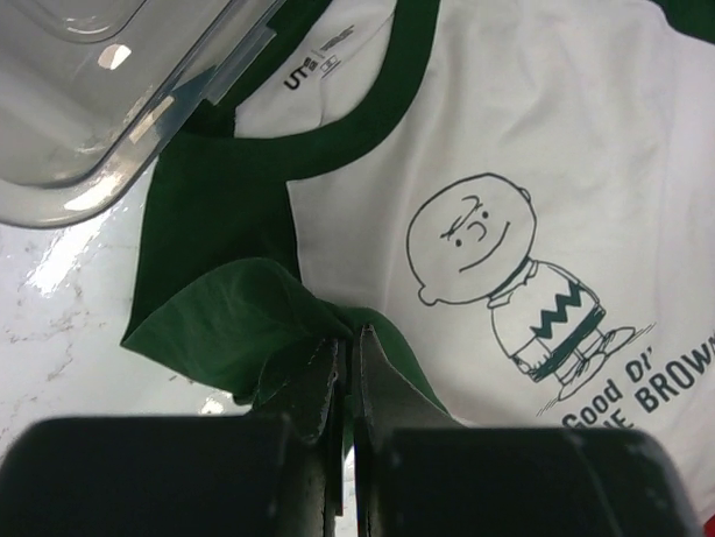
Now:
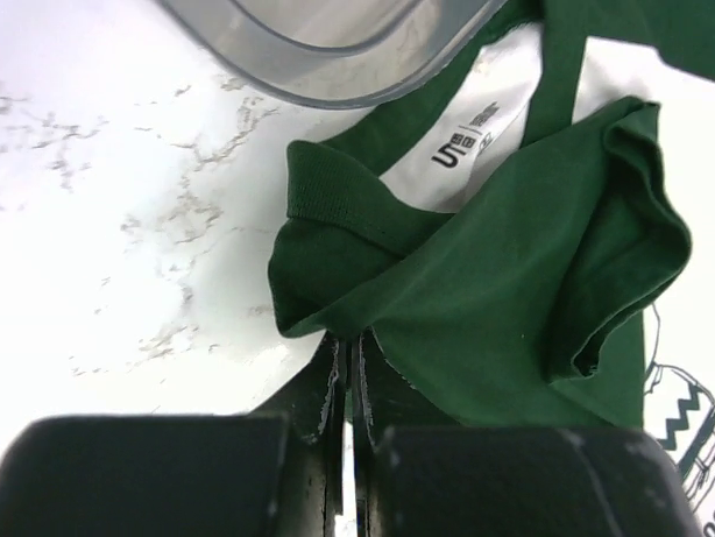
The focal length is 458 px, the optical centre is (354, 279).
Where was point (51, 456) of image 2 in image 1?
on the gripper
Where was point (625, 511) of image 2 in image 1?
on the gripper
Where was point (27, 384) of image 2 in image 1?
out of view
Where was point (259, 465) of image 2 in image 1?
on the gripper
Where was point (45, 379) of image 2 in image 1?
out of view
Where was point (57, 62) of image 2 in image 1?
out of view
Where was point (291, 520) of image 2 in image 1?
on the gripper
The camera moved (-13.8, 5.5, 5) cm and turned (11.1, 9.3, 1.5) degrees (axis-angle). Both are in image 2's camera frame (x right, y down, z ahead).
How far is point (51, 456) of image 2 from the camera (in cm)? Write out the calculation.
Same point in image 1: it moves with the camera, so can't triangulate
Depth by eye ≈ 3.2 cm
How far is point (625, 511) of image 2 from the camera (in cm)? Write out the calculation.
Same point in image 1: it moves with the camera, so can't triangulate
Depth by eye ≈ 3.0 cm
